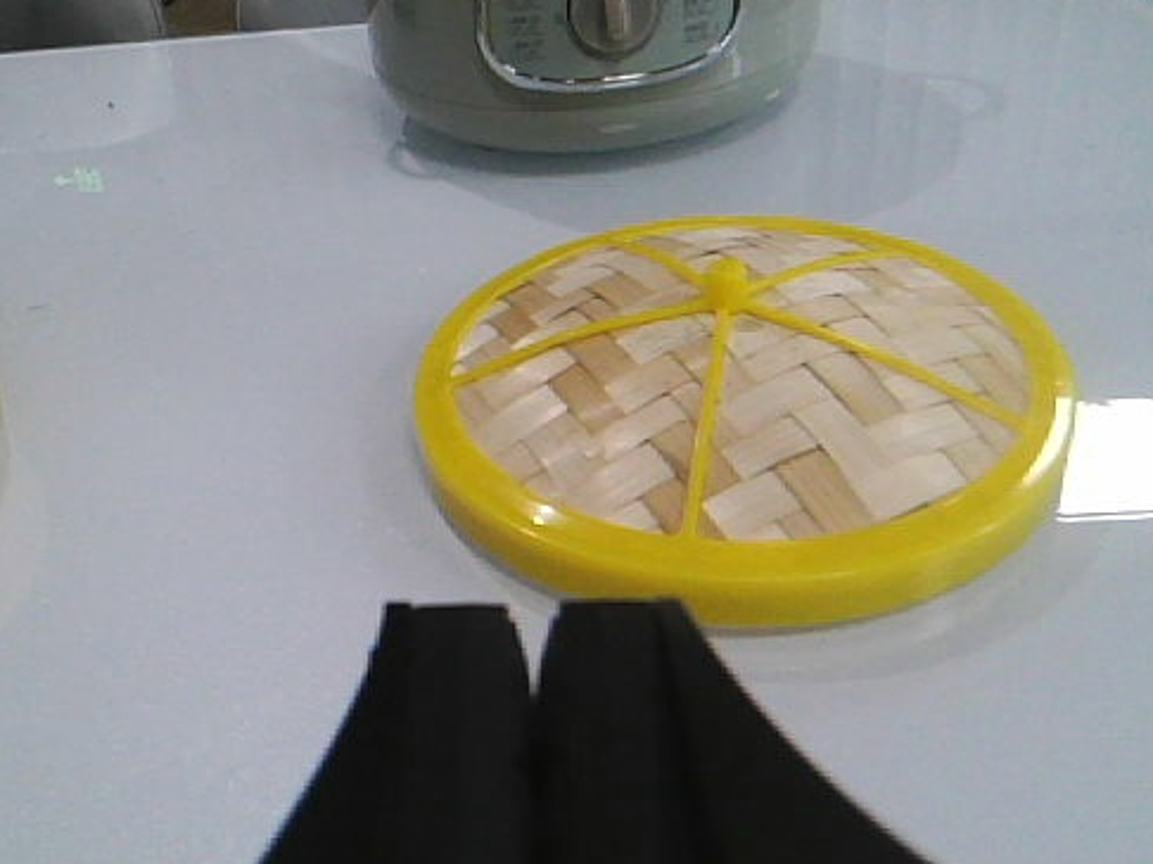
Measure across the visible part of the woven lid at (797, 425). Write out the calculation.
Actual size ≈ 20.7 cm
Edges: (416, 391), (1068, 450)
Apparent size = √((1068 − 416)² + (450 − 391)²) = 655 px
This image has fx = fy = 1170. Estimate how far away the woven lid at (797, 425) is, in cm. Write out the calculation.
Distance = focal length × actual size / apparent size = 1170 × 20.7 / 655 = 37.0 cm
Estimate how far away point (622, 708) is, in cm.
9.6
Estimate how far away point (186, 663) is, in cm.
33.3
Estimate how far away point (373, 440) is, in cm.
41.7
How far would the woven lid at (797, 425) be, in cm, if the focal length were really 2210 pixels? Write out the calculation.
Distance = focal length × actual size / apparent size = 2210 × 20.7 / 655 = 69.8 cm
